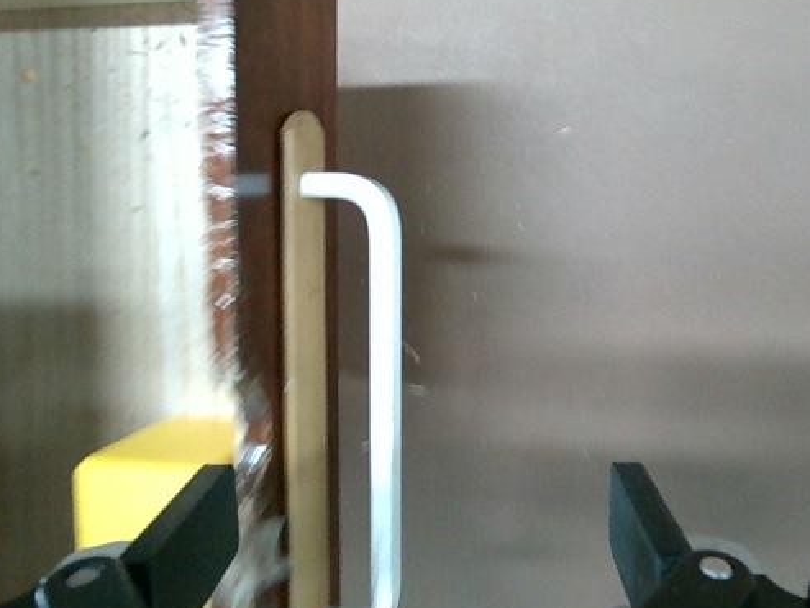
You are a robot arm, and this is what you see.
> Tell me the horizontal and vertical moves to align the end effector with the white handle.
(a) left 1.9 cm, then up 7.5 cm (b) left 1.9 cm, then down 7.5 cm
(a) left 1.9 cm, then up 7.5 cm
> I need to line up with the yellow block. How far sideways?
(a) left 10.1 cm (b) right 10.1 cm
(a) left 10.1 cm
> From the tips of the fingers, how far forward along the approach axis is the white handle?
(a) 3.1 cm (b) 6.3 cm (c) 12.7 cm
(a) 3.1 cm
